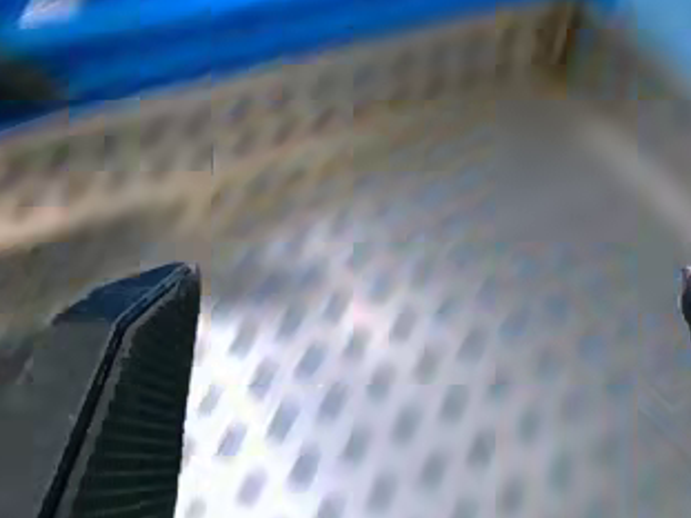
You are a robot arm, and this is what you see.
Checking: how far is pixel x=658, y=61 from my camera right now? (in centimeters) 29.6 cm
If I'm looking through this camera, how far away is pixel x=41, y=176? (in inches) 10.5 in
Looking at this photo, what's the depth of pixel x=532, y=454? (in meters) 0.232 m
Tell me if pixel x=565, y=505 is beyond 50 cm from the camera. no
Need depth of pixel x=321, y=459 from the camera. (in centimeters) 23.2 cm
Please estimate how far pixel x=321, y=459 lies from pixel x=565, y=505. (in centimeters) 6.3 cm
